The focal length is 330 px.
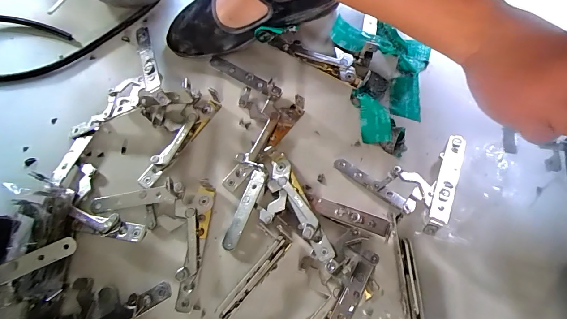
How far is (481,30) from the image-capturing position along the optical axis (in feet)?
0.877

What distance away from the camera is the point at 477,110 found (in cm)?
45.8

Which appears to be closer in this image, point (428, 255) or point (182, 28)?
point (428, 255)

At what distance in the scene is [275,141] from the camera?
0.428 m

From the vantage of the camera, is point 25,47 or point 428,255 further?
point 25,47

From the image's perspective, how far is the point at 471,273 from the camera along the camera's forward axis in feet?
1.280

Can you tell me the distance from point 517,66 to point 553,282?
11.08 inches

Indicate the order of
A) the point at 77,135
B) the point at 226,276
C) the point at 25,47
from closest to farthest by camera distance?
1. the point at 226,276
2. the point at 77,135
3. the point at 25,47

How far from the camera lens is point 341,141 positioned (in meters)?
0.440

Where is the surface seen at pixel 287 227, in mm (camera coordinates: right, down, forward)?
(5, 82, 399)

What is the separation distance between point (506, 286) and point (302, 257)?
23.9 centimetres

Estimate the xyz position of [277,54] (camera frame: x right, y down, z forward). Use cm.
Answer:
(-0.9, -14.8, 46.8)

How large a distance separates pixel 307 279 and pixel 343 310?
0.060m

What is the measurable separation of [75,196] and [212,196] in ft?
0.524

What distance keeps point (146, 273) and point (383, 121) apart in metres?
0.340

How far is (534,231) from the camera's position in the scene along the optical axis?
412 millimetres

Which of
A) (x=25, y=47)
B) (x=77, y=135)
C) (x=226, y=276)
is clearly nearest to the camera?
(x=226, y=276)

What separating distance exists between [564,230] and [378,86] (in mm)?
292

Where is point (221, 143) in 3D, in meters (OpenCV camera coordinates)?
(-0.082, -0.021, 0.437)

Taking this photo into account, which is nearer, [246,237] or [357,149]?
[246,237]

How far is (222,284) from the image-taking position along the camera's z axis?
0.381 metres

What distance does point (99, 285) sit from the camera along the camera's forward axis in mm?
366

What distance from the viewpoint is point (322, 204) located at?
1.299ft
